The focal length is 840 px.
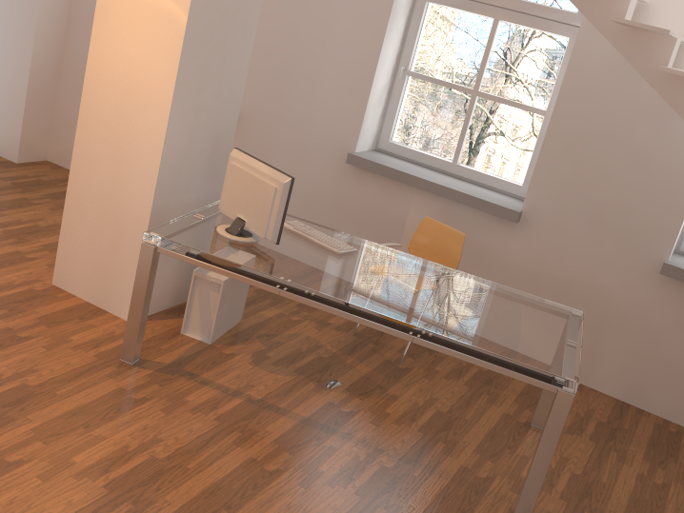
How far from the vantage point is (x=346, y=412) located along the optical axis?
461 cm

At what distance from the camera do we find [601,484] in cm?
457

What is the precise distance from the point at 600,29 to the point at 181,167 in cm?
250

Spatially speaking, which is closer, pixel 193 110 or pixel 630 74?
pixel 193 110

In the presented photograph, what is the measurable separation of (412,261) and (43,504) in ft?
8.05

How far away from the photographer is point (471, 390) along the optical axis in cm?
527

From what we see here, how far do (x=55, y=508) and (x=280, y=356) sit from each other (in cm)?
194

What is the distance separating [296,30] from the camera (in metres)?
6.28

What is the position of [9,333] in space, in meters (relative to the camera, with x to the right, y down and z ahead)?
(-1.78, 0.41, 4.50)

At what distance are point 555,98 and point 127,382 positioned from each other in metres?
3.47

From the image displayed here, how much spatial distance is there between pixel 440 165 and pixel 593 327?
5.31 ft

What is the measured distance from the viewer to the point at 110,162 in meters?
4.83

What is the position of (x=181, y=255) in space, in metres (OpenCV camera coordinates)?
(-0.82, -0.01, 4.28)

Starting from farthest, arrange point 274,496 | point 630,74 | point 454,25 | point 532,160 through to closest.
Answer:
1. point 454,25
2. point 532,160
3. point 630,74
4. point 274,496

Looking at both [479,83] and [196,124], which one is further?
[479,83]

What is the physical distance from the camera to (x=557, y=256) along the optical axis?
5.72 metres

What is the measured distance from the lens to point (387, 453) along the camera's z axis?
4.32 metres

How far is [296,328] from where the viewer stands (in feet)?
18.0

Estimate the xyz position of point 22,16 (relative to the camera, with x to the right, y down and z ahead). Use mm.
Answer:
(-2687, -2018, 7001)

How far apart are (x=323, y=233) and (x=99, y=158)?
1.37 metres

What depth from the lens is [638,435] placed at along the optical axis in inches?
207

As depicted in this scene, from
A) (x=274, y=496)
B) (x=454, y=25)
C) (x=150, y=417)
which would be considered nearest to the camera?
(x=274, y=496)
